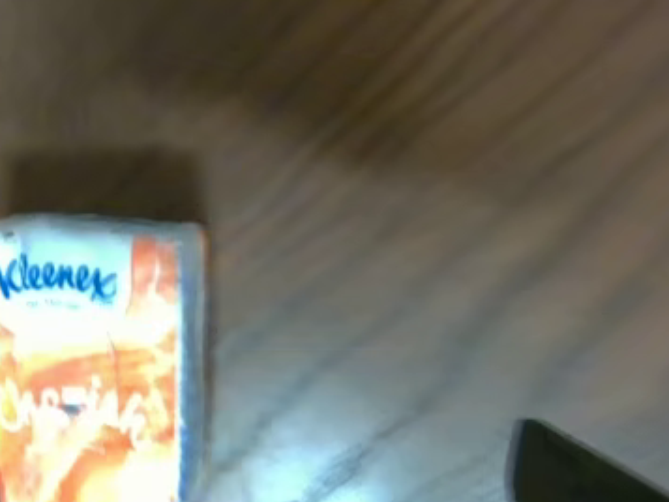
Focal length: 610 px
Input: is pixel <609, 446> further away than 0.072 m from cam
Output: yes
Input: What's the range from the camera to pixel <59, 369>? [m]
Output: about 0.128 m
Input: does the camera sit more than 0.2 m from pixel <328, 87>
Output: no
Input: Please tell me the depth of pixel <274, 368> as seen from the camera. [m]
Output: about 0.156 m
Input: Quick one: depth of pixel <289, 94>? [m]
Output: about 0.144 m
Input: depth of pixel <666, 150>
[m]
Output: about 0.146 m
